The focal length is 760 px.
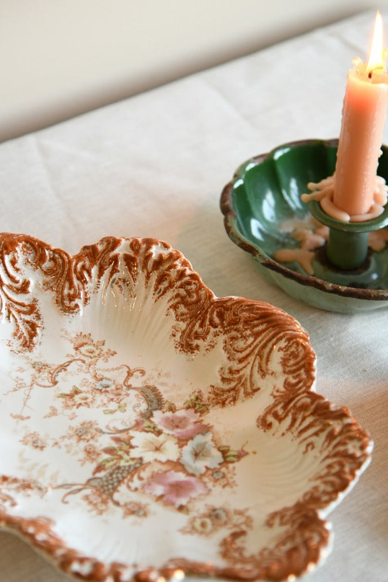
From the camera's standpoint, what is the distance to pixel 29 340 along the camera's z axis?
57 centimetres

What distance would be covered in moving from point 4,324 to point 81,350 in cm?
6

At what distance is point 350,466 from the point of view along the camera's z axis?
428 millimetres

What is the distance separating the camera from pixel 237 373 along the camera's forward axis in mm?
538

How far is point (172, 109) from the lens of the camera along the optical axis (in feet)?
2.85

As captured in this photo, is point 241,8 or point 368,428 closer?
point 368,428

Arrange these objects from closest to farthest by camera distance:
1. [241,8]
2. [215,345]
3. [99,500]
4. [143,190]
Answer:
1. [99,500]
2. [215,345]
3. [143,190]
4. [241,8]

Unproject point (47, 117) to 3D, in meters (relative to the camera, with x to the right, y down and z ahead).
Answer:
(-0.17, -0.20, 0.90)

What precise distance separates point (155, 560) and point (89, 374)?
0.58 ft

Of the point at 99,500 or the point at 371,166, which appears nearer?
the point at 99,500

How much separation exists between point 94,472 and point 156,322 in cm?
13

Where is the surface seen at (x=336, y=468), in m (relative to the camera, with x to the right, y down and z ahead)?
(0.08, 0.10, 0.43)

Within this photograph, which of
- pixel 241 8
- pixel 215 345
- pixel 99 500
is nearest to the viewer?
pixel 99 500

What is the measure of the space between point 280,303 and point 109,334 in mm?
159

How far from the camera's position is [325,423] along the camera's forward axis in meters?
0.46

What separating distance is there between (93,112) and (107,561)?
577 mm

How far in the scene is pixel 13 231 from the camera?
720 mm

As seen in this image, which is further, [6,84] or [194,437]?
[6,84]

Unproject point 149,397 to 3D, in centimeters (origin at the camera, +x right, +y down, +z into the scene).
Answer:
(-3, 8, 55)

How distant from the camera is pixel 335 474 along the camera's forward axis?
429 mm

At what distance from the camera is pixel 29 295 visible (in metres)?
0.58

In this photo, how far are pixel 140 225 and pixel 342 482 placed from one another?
380mm

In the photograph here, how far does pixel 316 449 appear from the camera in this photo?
0.46 meters
